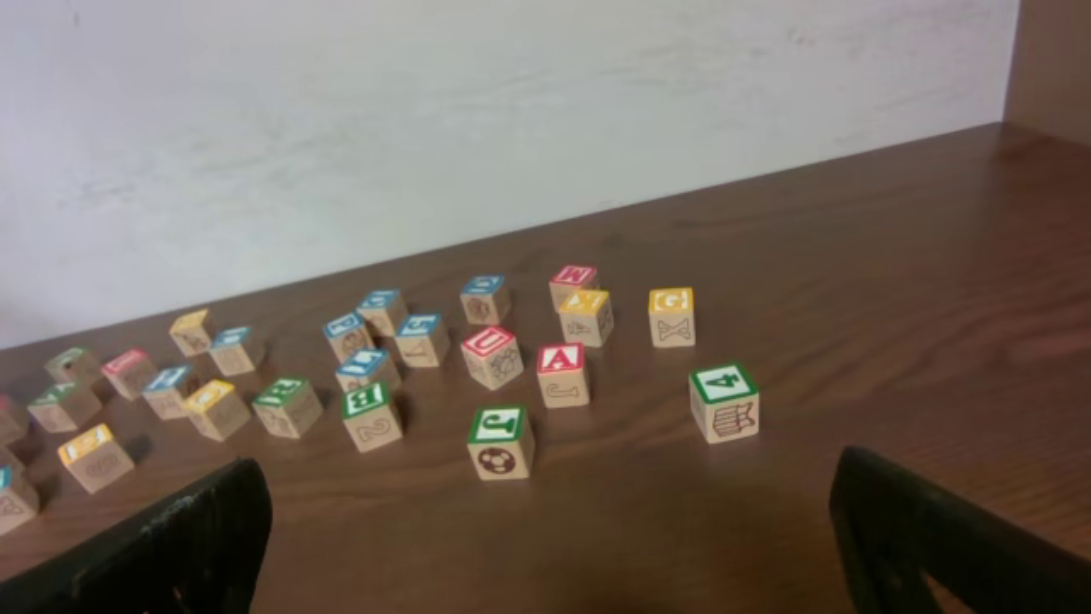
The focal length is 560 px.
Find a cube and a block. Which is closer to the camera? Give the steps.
Cube: pixel (369, 415), depth ~ 35.4 cm
Block: pixel (721, 386), depth ~ 30.6 cm
Comparison: 30.6 < 35.4
Closer to the camera: block
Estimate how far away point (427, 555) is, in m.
0.288
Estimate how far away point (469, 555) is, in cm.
28.3
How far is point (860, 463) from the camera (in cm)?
8.7
